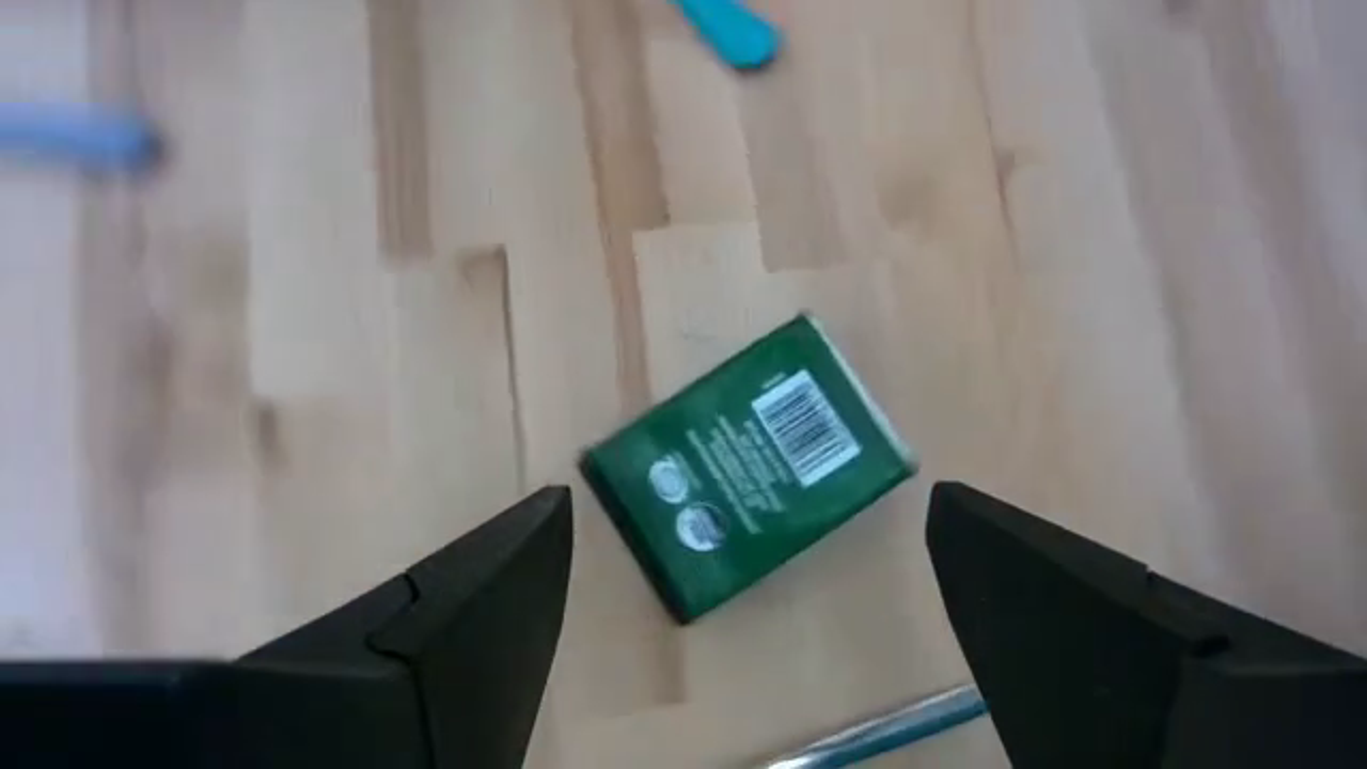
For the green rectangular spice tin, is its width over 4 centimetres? yep
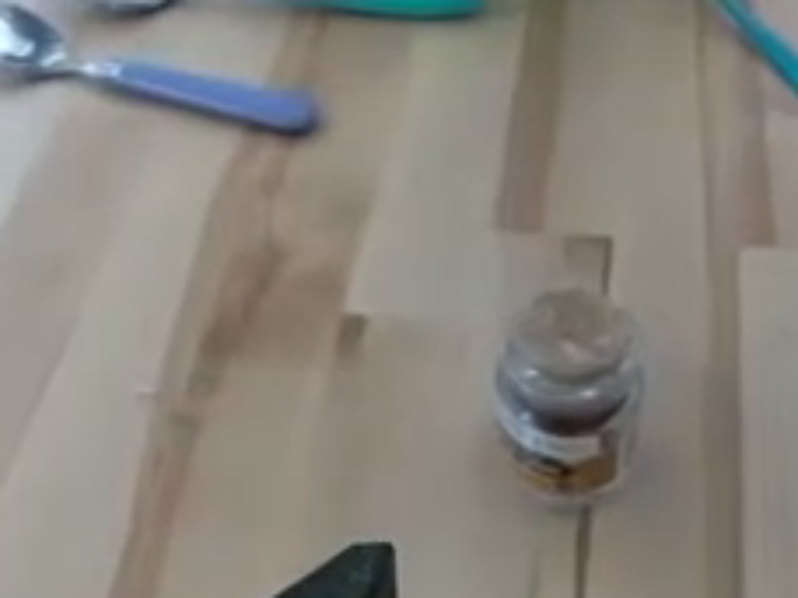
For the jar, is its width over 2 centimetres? yep
